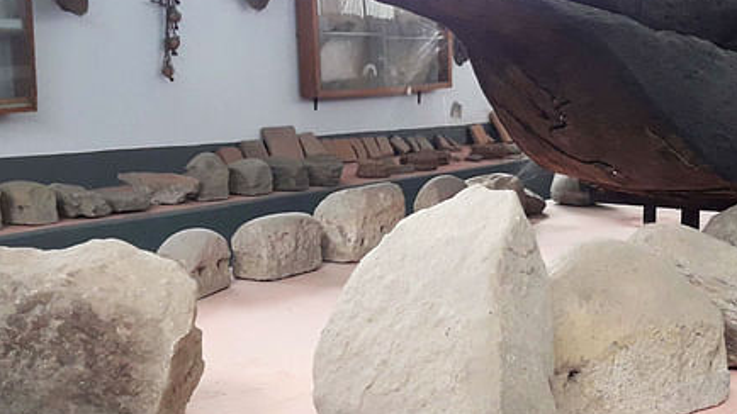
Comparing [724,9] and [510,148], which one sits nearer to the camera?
[724,9]

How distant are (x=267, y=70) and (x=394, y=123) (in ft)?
6.08

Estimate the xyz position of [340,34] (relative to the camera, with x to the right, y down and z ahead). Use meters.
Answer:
(-0.23, -1.44, 8.58)

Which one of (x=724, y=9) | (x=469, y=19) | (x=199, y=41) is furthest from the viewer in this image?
(x=199, y=41)

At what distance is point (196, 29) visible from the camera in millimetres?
7419

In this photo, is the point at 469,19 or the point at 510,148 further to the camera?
the point at 510,148

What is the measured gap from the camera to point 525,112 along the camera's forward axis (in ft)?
11.3

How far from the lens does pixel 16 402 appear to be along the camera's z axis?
1.90 metres

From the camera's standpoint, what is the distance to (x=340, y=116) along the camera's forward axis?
8850 mm

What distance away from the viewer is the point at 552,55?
302 centimetres

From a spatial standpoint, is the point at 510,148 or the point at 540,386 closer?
the point at 540,386

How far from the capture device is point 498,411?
155 cm

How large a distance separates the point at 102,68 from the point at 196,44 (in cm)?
89

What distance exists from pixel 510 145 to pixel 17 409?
7997 mm

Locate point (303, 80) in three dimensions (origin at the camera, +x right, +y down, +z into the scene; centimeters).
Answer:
(-53, -103, 836)

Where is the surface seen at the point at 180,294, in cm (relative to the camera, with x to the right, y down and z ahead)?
(-34, 16, 191)

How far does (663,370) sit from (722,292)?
0.47 m

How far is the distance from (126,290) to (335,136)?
22.8 feet

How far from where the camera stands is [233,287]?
3.71 meters

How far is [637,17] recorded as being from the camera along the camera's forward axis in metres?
3.84

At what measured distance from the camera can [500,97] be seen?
11.4ft

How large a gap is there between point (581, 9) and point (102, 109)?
180 inches

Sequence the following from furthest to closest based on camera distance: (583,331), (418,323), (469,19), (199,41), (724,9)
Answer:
(199,41), (724,9), (469,19), (583,331), (418,323)
